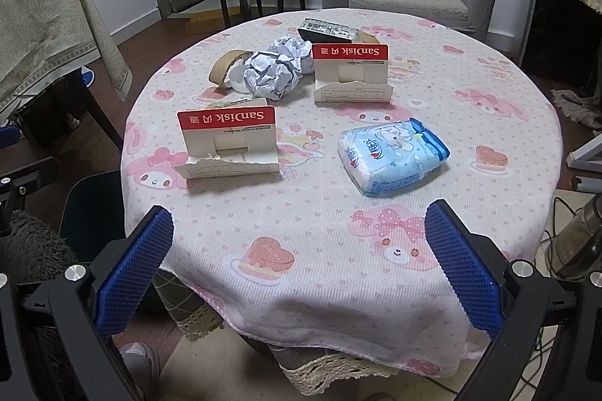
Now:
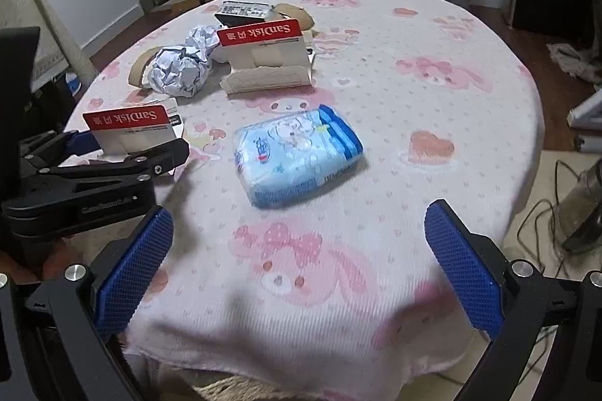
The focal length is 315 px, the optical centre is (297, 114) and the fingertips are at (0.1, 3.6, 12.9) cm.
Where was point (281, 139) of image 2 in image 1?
[388, 141]
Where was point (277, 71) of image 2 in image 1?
[367, 87]
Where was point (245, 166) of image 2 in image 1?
[360, 161]
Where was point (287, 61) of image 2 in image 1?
[370, 79]
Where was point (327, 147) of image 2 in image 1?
[425, 150]
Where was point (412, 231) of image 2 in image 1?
[489, 216]
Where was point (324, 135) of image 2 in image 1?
[421, 141]
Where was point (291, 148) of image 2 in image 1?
[398, 149]
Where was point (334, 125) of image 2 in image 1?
[426, 134]
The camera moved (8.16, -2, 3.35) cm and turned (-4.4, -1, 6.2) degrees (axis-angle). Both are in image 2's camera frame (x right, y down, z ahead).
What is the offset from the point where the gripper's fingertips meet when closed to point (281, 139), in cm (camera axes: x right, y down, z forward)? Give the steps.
In image 1: (388, 141)
Lens distortion: small
With the camera's turn undone = (388, 141) rotated by (4.4, 1, -6.2) degrees = (395, 107)
Disparity in x = 395 - 281 = 114 px
Pixels from centre = 395 - 297 = 98 px
Depth = (focal length · move right - pixels from centre · move ahead) / disparity = (315 · 8.16 - 98 · 3.35) / 114 = (2570.4 - 328.3) / 114 = 2242.1 / 114 = 19.7 cm
Right of the camera = (x - centre x) · depth / focal length = (281 - 297) · 19.7 / 315 = -1.0 cm
Down from the camera = (y - centre y) · depth / focal length = (139 - 114) · 19.7 / 315 = 1.6 cm
Offset = (right, down, depth) - fingertips = (-1.0, 1.6, 19.7) - (0.1, 3.6, 12.9) = (-1.1, -2.0, 6.8) cm
Is that point where the fingertips would close? no
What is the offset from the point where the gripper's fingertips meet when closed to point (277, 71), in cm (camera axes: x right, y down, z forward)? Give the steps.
In image 1: (367, 87)
Lens distortion: small
With the camera's turn undone = (367, 87) rotated by (4.4, 1, -6.2) degrees = (369, 54)
Disparity in x = 369 - 277 = 92 px
Pixels from centre = 369 - 297 = 72 px
Depth = (focal length · move right - pixels from centre · move ahead) / disparity = (315 · 8.16 - 72 · 3.35) / 92 = (2570.4 - 241.2) / 92 = 2329.2 / 92 = 25.3 cm
Right of the camera = (x - centre x) · depth / focal length = (277 - 297) · 25.3 / 315 = -1.6 cm
Down from the camera = (y - centre y) · depth / focal length = (71 - 114) · 25.3 / 315 = -3.5 cm
Offset = (right, down, depth) - fingertips = (-1.6, -3.5, 25.3) - (0.1, 3.6, 12.9) = (-1.7, -7.1, 12.4) cm
Is that point where the fingertips would close? no
